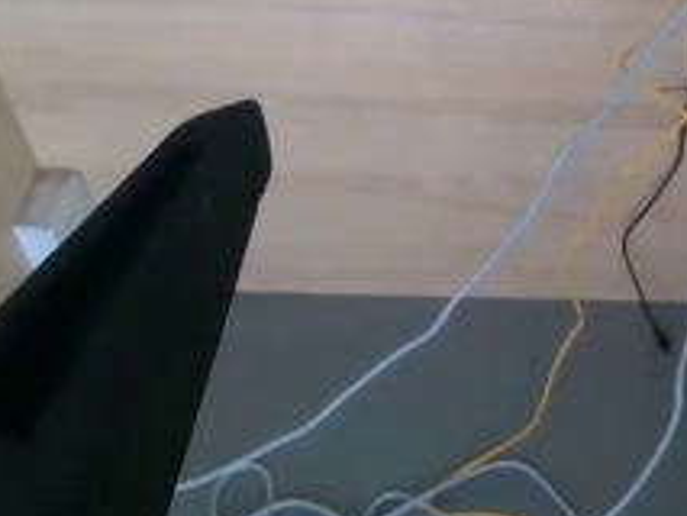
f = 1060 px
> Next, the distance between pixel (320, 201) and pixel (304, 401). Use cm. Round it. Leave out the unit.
22
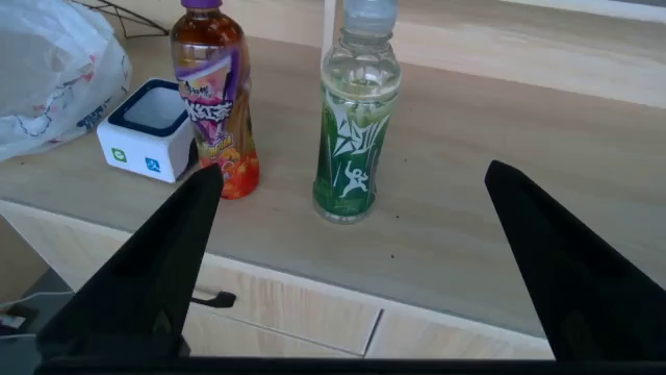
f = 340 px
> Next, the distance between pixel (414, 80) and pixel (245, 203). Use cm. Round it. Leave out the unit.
39
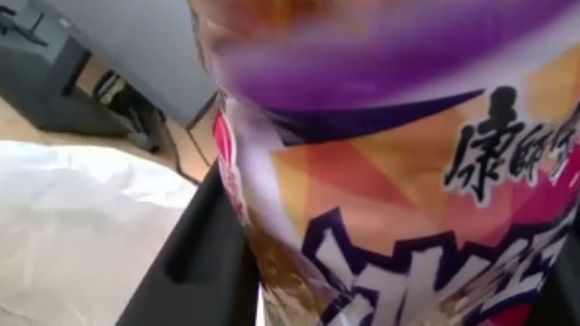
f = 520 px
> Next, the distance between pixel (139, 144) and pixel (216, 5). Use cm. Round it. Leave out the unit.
79
